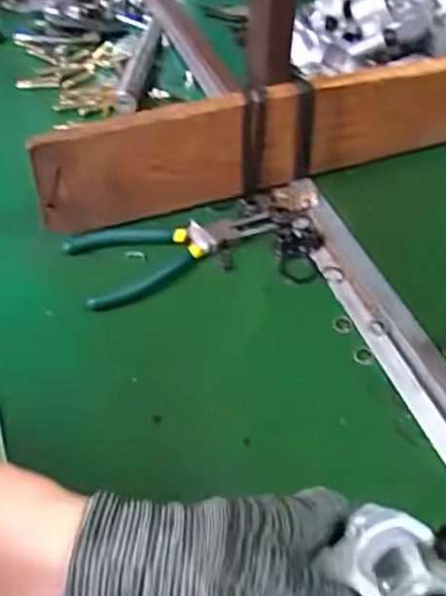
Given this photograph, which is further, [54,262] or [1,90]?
[1,90]

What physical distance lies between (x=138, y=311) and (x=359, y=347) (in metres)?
0.163

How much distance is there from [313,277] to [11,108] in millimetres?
357

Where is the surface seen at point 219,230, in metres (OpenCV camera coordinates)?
(-0.002, -0.057, 0.523)

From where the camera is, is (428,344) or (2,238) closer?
(428,344)

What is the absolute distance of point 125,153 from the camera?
0.482 metres

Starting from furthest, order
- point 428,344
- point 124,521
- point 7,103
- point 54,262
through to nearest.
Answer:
point 7,103 → point 54,262 → point 428,344 → point 124,521

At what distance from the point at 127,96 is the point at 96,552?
50.6cm

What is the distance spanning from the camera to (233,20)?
0.792 metres

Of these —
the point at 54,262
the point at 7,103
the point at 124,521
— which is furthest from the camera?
the point at 7,103

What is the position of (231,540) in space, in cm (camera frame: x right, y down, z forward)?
(0.4, 8.7, 23.3)

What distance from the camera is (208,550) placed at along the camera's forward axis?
228mm

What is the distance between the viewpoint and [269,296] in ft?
1.603

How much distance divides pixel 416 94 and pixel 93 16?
1.403 ft

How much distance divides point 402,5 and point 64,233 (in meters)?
0.396

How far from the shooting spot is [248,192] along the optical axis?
1.826 feet

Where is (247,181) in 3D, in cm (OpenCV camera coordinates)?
(2.2, -10.2, 54.8)

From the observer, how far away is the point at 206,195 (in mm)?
539

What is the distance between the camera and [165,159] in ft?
1.638

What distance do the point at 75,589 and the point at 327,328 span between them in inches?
11.16

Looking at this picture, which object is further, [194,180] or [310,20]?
[310,20]

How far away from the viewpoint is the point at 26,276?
1.621ft

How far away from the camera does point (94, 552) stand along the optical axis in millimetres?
227
